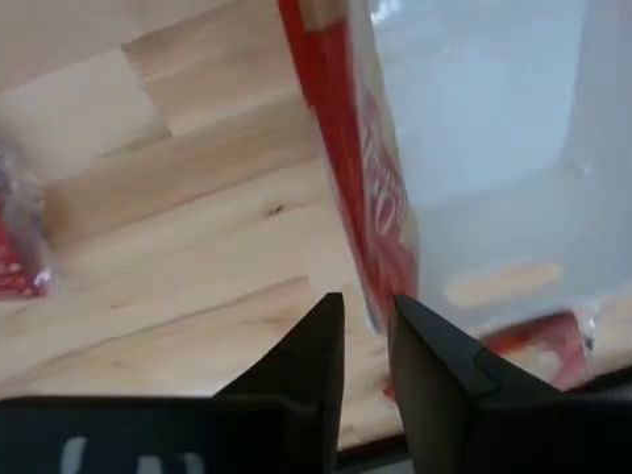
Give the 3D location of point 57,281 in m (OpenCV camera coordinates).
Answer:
(-0.153, 0.026, 0.254)

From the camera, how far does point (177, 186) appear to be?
222 millimetres

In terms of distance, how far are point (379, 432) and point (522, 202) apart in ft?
0.929

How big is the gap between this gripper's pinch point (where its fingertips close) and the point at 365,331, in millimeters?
216

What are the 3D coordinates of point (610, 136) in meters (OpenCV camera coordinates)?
(0.158, -0.054, 0.224)

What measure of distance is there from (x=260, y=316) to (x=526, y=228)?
183mm

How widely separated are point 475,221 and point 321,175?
10.0cm

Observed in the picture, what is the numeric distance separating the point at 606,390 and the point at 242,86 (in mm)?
431

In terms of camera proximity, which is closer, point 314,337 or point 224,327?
point 314,337

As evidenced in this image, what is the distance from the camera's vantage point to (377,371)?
354 mm

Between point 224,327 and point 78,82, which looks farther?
point 224,327

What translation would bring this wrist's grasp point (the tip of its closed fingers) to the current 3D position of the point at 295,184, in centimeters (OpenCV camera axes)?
(-2.4, -4.7, 12.1)

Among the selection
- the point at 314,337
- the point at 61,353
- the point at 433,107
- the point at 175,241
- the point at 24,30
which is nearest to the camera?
the point at 314,337

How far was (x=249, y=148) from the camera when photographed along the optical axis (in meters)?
0.213

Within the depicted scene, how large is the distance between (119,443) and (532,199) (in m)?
0.260

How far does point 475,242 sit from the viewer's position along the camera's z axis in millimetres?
267

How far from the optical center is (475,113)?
0.686ft

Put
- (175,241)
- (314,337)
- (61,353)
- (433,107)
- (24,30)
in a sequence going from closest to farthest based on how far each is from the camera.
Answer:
(314,337) < (24,30) < (433,107) < (175,241) < (61,353)

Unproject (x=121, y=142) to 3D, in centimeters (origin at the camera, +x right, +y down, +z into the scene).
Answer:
(-9.2, -4.4, 20.4)

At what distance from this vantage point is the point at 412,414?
82 mm

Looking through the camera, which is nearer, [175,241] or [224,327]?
[175,241]

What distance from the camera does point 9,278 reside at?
22.9 cm

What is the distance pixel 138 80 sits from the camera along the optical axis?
0.613ft

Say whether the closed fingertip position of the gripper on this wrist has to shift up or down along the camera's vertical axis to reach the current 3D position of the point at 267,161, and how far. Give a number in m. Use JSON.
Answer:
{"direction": "up", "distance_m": 0.058}

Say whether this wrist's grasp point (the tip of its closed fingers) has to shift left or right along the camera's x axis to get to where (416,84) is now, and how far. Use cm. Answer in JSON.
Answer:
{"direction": "right", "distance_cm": 3.3}

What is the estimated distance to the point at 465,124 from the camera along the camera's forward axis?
212 mm

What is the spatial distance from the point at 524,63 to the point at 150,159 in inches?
7.22
